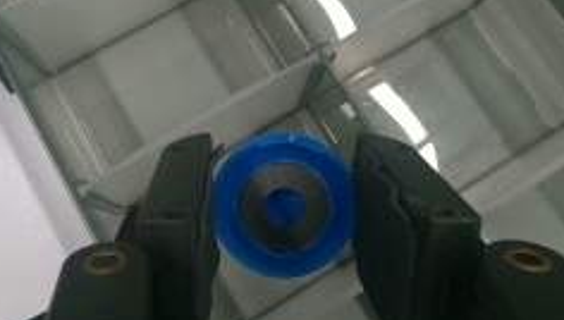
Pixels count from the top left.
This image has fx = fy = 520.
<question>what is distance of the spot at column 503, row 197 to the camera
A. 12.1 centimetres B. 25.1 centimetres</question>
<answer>A</answer>
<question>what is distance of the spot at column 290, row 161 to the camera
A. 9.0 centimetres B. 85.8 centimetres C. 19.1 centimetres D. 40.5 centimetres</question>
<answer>A</answer>
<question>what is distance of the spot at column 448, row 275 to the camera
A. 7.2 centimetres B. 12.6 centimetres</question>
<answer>A</answer>
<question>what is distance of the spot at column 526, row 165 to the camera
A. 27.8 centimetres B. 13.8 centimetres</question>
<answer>B</answer>
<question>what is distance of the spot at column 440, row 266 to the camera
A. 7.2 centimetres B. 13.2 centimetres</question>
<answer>A</answer>
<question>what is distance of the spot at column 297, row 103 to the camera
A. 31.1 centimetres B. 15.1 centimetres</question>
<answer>B</answer>
